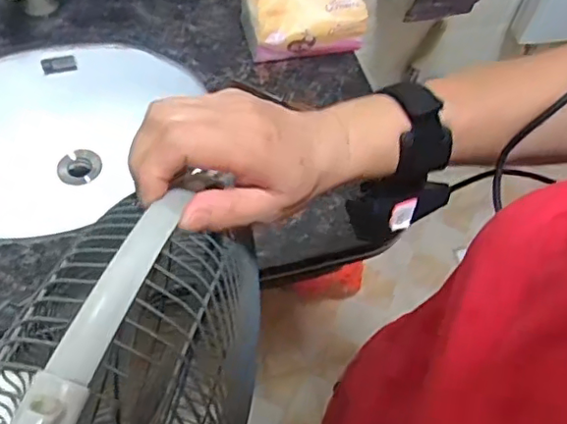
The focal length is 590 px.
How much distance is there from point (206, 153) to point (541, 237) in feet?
0.507

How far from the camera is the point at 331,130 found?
1.112ft

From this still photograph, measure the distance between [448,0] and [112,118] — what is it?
580mm

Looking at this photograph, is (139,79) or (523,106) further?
(139,79)

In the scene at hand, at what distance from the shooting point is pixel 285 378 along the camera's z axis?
4.900 feet

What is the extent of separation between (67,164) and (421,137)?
0.635 meters

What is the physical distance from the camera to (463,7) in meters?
1.002

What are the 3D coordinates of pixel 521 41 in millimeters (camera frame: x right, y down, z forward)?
(514, -370, 1274)

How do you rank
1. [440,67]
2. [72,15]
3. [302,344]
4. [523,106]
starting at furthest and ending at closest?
[302,344] > [440,67] > [72,15] > [523,106]

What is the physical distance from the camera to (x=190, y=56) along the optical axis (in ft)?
2.546

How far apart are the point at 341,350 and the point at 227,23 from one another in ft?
3.436

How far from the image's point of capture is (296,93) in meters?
0.766

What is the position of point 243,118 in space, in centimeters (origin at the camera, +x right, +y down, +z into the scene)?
(-2.1, -4.8, 29.9)

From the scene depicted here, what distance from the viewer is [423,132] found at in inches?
14.21

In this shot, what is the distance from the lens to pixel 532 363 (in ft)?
0.731

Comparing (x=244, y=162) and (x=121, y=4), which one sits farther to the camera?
(x=121, y=4)

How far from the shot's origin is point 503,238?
0.278m

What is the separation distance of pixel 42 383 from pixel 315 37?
635 mm

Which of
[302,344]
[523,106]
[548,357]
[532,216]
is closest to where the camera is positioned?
[548,357]

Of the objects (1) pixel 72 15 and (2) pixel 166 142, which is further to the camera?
(1) pixel 72 15

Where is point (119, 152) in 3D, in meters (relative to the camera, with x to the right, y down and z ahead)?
(-0.251, -0.092, 0.889)

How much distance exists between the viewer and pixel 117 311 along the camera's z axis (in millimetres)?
232

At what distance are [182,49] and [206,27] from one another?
0.059m
